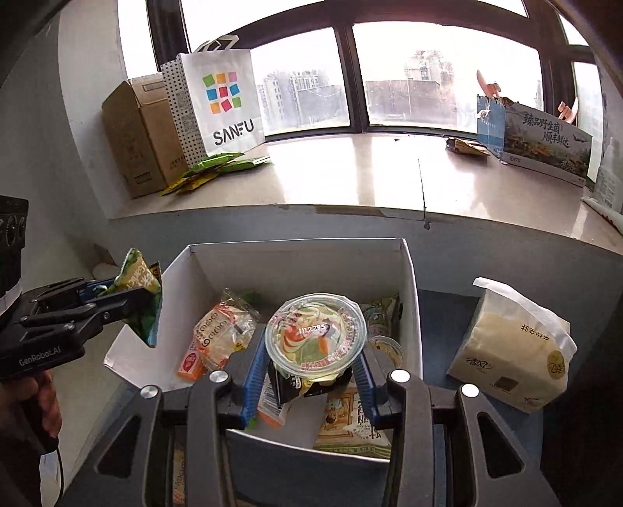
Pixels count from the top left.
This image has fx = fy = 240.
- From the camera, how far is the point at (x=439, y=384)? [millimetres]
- 218 millimetres
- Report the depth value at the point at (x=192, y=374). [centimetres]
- 24.1 centimetres
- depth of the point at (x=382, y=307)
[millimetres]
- 266 millimetres
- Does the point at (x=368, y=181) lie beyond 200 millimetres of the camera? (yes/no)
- Yes
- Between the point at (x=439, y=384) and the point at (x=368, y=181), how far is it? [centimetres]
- 29.8 centimetres
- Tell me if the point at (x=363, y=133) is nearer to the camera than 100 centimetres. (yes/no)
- Yes
